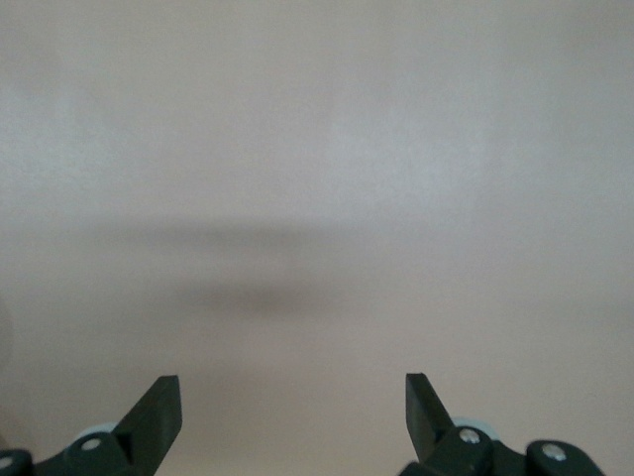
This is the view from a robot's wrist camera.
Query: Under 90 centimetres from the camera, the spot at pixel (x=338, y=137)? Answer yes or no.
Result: Yes.
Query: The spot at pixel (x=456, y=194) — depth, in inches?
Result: 19.5 inches from the camera.
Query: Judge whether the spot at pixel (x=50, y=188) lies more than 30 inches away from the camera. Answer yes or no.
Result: No.
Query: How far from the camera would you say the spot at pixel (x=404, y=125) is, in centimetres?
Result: 48.1 centimetres or so.
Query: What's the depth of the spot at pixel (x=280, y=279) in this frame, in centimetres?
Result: Looks like 52.8 centimetres.
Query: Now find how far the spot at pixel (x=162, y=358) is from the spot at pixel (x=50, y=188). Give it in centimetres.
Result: roughly 27.7 centimetres
